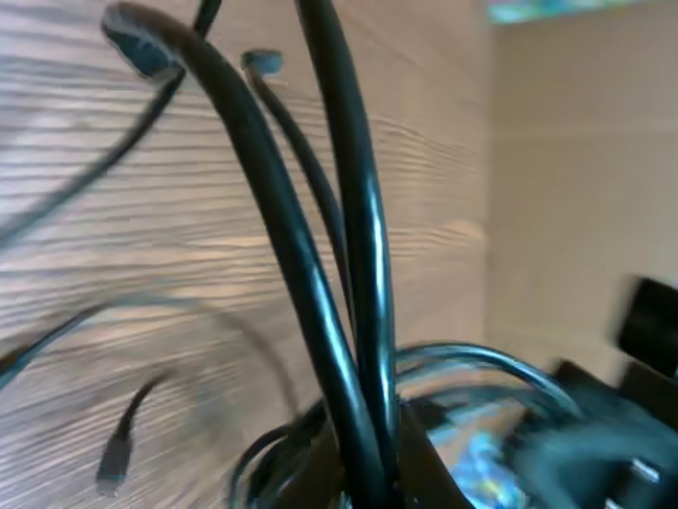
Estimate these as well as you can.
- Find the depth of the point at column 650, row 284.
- ~8.4 in
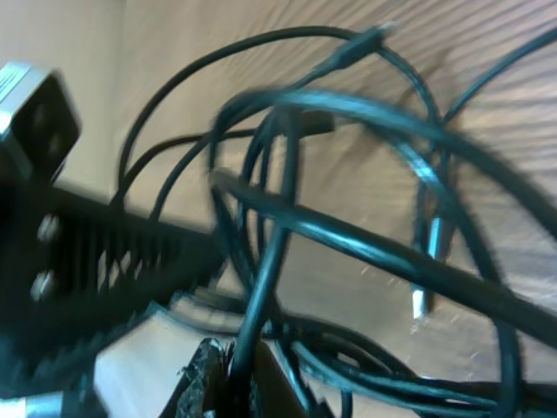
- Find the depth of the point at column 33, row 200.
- ~5.3 in
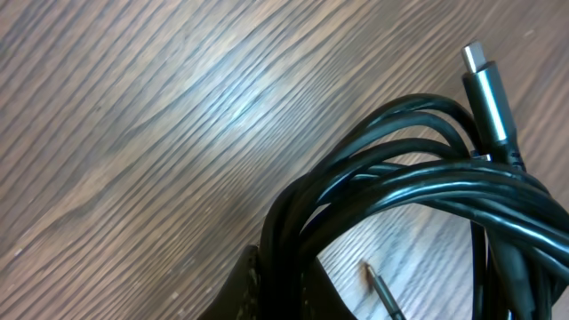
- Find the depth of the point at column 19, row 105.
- ~6.2 in
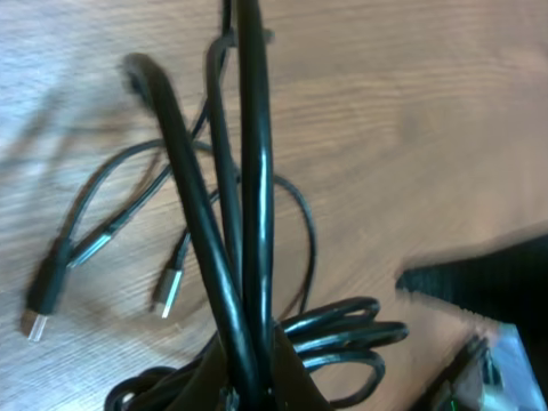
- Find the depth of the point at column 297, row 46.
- ~11.1 in
